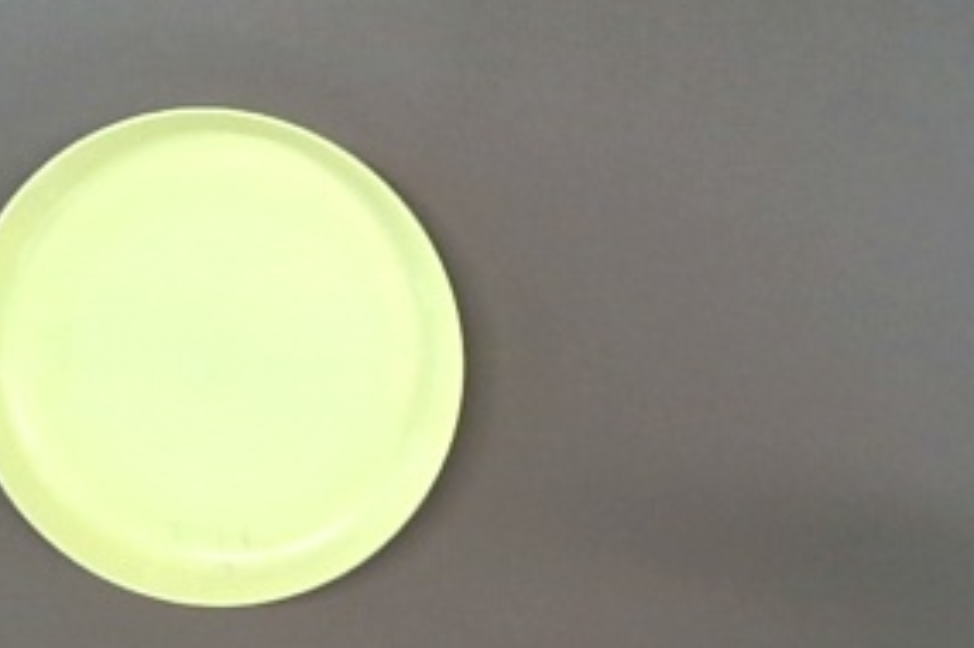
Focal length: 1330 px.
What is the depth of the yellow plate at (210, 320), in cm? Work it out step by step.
Real span ~ 18.7 cm
Edge pixels: (210, 111), (210, 605)
Span in the image = 605 - 111 = 494 px
Distance from the camera = focal length * real span / span in the image = 1330 * 18.7 / 494 = 50.3 cm
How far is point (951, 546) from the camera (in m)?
0.52
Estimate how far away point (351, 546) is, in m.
0.51
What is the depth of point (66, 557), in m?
0.52
